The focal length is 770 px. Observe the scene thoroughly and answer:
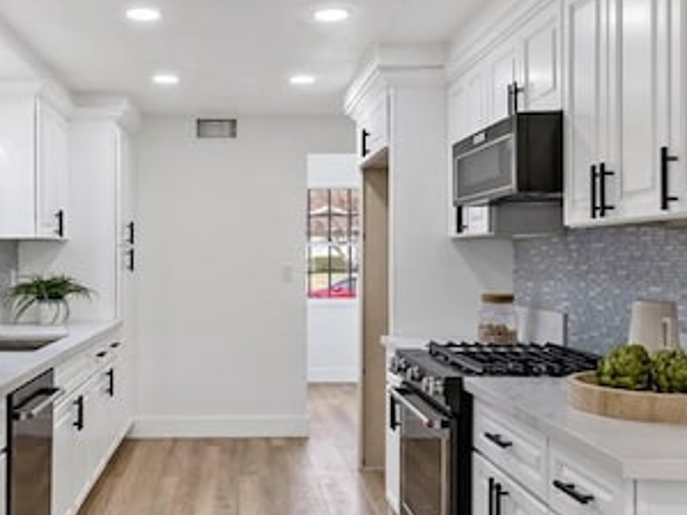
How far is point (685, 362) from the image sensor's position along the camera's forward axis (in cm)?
200

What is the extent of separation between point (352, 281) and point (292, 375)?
2.78 m

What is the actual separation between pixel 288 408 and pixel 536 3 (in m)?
3.71

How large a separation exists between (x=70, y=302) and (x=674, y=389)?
3.72 m

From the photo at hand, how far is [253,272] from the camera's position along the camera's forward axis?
5.68m

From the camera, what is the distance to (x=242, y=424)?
18.5 feet

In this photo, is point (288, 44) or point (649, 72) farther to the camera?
point (288, 44)

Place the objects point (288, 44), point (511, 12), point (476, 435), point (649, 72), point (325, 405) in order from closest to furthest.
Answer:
point (649, 72), point (476, 435), point (511, 12), point (288, 44), point (325, 405)

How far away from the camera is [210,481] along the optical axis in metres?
4.48

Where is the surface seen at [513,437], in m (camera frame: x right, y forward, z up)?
(0.47, 2.22, -0.51)

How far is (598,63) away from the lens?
2.38 metres

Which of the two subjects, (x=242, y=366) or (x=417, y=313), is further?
(x=242, y=366)

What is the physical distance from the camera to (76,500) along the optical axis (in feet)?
11.8

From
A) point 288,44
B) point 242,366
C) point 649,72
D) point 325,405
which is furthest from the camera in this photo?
point 325,405

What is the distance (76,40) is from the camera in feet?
11.9

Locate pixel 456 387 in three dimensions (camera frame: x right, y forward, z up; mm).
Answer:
(358, 2577, -427)

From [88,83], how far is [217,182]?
52.8 inches

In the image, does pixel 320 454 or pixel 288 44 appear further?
pixel 320 454

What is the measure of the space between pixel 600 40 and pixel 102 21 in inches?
84.4

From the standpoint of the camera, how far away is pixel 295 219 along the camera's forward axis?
5.73 metres

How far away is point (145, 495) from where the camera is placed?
13.7 ft

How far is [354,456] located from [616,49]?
11.7 feet

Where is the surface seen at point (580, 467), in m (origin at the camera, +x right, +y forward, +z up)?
(0.53, 1.82, -0.48)
